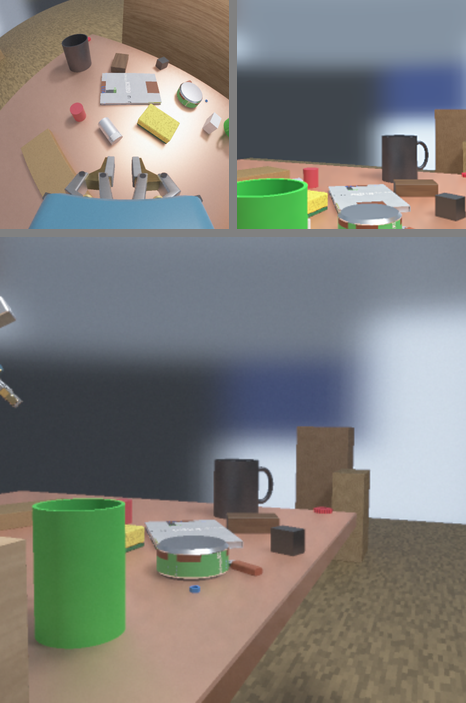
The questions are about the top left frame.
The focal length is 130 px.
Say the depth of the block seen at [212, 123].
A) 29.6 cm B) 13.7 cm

A)

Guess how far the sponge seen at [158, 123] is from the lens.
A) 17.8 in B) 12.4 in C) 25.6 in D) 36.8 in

B)

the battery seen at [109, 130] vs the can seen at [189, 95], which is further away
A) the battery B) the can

B)

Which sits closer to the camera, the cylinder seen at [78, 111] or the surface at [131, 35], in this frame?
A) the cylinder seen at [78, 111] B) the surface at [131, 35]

A)

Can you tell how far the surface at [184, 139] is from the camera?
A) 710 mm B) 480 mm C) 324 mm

C)

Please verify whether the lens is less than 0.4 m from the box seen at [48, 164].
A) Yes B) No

A)

